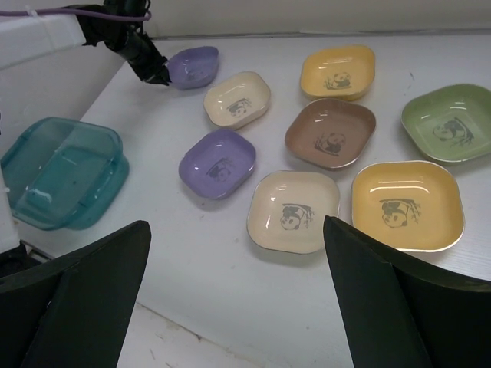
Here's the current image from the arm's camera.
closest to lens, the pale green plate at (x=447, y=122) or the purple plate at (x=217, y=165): The pale green plate
